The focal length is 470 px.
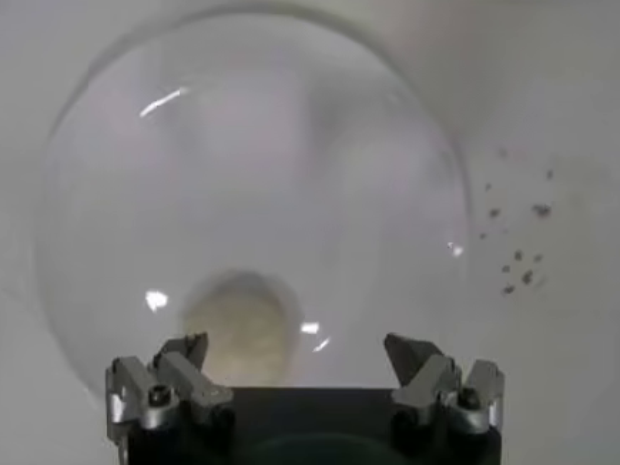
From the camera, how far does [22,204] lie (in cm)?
32.5

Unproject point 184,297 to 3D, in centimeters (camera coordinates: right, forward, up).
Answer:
(-9.4, 34.3, -4.8)

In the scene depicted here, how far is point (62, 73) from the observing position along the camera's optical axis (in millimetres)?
326

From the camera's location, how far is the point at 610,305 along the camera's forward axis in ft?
1.335

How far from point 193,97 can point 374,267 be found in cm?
18.6

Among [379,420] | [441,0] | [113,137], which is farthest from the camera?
[441,0]

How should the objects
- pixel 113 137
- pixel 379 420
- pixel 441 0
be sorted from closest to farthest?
pixel 379 420
pixel 113 137
pixel 441 0

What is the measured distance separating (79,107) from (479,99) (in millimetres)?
300

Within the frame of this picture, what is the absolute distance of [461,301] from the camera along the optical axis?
381 millimetres

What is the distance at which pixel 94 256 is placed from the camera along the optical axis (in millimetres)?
323

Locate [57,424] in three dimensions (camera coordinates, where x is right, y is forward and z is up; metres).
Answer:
(-0.190, 0.335, -0.144)

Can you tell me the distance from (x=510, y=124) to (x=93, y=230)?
332 mm

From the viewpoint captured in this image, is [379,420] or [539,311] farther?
[539,311]

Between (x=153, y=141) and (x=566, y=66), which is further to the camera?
(x=566, y=66)

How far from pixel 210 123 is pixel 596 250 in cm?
33.0

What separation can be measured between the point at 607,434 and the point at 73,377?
17.33 inches

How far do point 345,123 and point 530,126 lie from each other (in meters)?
0.155

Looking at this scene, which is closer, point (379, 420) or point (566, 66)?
point (379, 420)

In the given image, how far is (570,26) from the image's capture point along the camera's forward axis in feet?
1.277

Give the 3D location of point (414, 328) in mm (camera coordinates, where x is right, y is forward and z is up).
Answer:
(81, 377, -76)

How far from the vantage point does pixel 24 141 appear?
323 mm

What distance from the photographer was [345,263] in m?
0.365

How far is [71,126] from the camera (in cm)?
30.5
